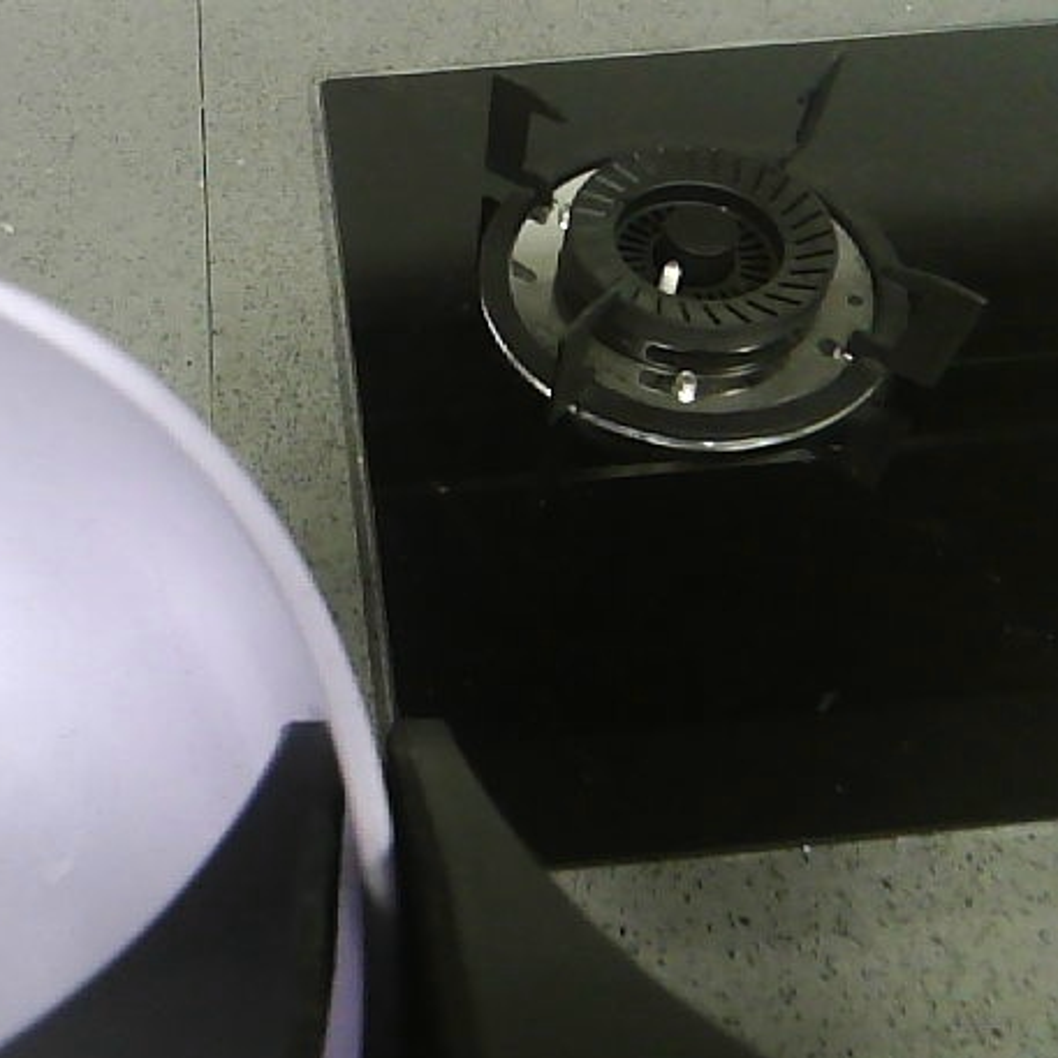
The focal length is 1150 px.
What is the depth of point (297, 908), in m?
0.081
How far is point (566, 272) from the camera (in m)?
0.473
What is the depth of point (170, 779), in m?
0.147
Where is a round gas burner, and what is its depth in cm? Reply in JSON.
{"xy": [718, 272], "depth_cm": 46.6}
